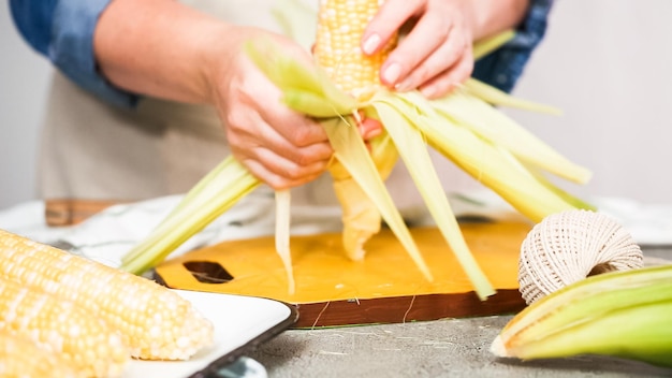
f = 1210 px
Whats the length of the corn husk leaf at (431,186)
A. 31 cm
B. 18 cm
B
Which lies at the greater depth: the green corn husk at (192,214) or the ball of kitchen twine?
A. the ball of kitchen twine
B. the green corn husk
B
